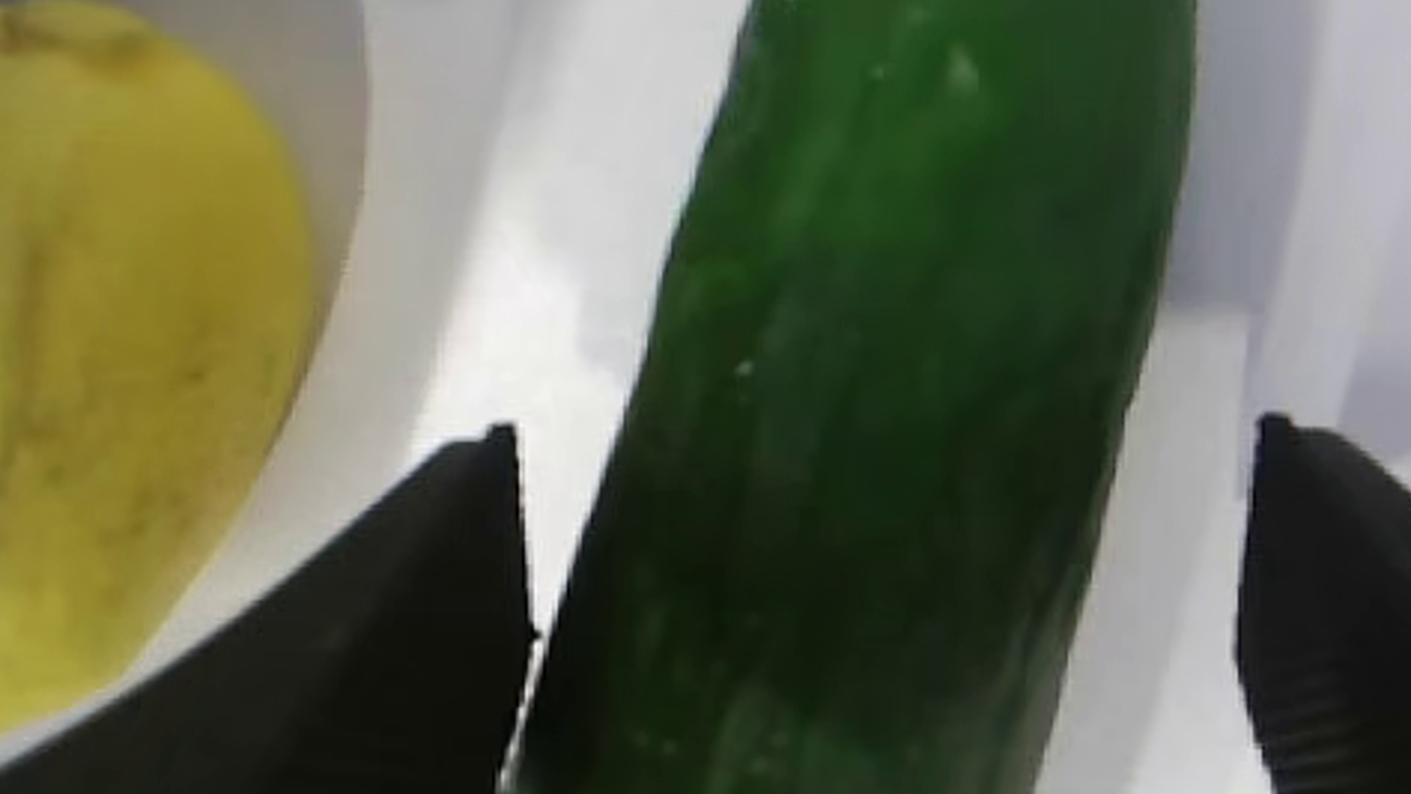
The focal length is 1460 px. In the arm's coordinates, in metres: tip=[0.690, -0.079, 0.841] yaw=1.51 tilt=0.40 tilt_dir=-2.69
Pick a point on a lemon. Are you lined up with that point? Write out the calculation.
Lemon: at (90, 356)
Where the gripper would land: (875, 530)
Error right in the picture ≈ -0.062 m
Error up in the picture ≈ 0.015 m
Picture right, in the arm's axes = (cos(yaw), sin(yaw)) = (cos(1.51), sin(1.51)) = (0.061, 0.998)
Picture up, in the arm's axes = (-sin(yaw), cos(yaw)) = (-0.998, 0.061)
Move = error right × picture right + error up × picture up = -0.062 × (0.061, 0.998) + 0.015 × (-0.998, 0.061) = (-0.019, -0.061) m
Goal = tip + move = (0.690, -0.079) + (-0.019, -0.061) = (0.671, -0.140) m
Distance to move = √((-0.019)² + (-0.061)²) = 0.064 m
Lined up (within 0.02 m)? 0.064 ≥ 0.02, so no
